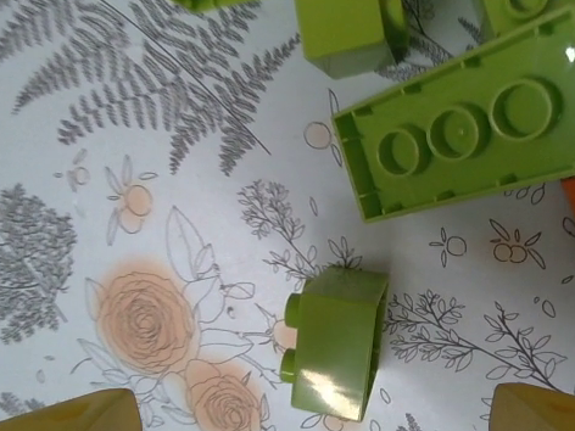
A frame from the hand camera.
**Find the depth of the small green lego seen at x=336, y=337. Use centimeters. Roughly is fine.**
12 cm.

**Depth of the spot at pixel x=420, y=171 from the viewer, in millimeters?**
120 mm.

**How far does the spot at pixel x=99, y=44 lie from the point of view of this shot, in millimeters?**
164 mm.

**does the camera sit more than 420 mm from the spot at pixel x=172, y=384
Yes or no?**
No.

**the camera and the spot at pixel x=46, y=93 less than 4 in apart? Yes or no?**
No.

